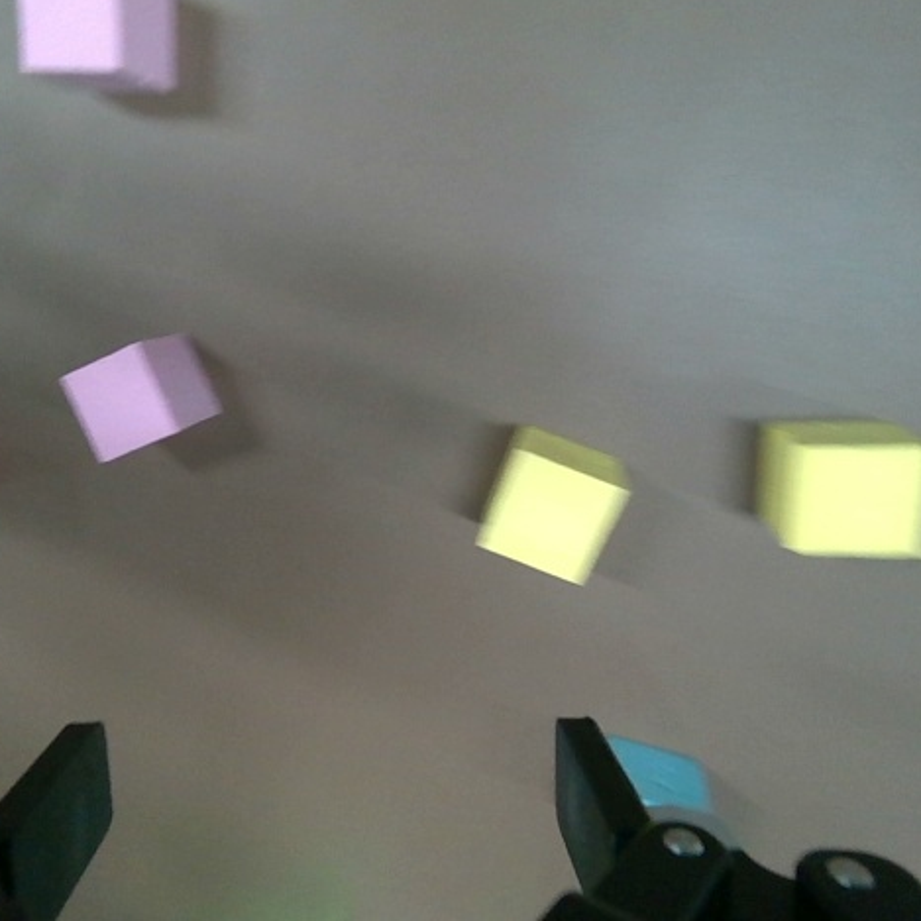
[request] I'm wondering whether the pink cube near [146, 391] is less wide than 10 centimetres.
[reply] yes
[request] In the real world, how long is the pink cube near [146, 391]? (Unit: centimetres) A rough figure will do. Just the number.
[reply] 8
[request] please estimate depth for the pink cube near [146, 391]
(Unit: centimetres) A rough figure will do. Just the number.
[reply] 46
